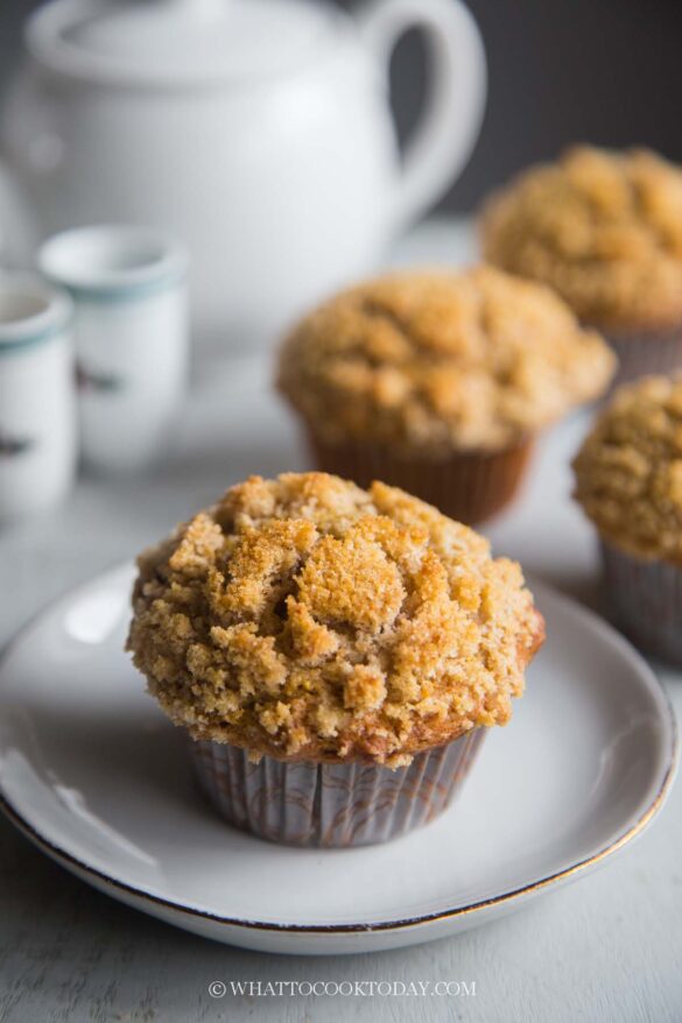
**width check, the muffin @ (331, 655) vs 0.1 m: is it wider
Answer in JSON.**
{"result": false}

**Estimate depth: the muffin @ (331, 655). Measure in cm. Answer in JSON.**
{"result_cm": 35.0}

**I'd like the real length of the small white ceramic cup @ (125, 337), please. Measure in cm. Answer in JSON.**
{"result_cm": 6.5}

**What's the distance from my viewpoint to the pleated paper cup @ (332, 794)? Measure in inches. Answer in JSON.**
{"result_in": 14.1}

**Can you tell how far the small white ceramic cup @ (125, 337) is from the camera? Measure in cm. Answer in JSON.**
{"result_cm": 49.4}

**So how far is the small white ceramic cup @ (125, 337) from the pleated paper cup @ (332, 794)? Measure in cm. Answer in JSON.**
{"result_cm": 17.7}

